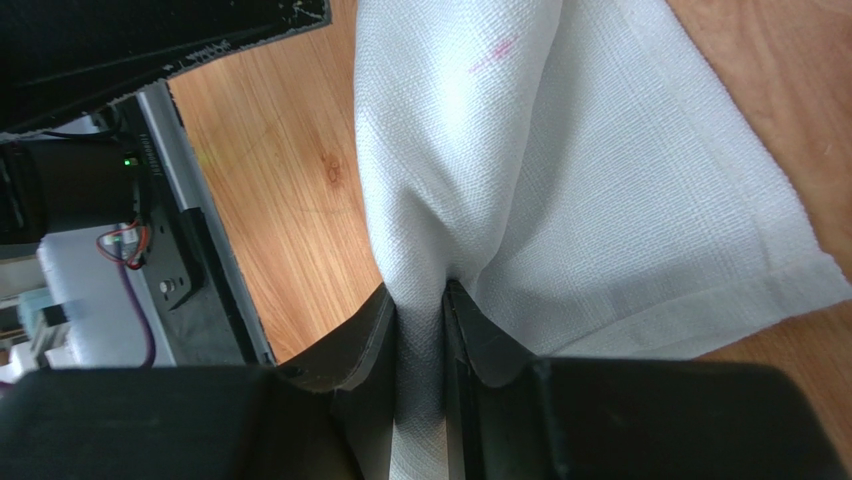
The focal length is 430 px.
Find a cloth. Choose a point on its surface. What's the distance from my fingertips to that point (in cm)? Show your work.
Where the fingertips would meet: pixel (418, 288), depth ≈ 14.9 cm
Cloth: pixel (575, 184), depth ≈ 11.8 cm
Forward = object depth - fingertip depth = 11.8 - 14.9 = -3.1 cm
Right of the fingertips ≈ 4.3 cm
Down from the fingertips ≈ -3.2 cm
Distance = √(forward² + right² + down²) = √((-3.1)² + 4.3² + (-3.2)²) = 6.2 cm
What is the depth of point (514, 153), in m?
0.114
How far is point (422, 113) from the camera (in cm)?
11.5
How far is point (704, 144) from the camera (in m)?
0.100
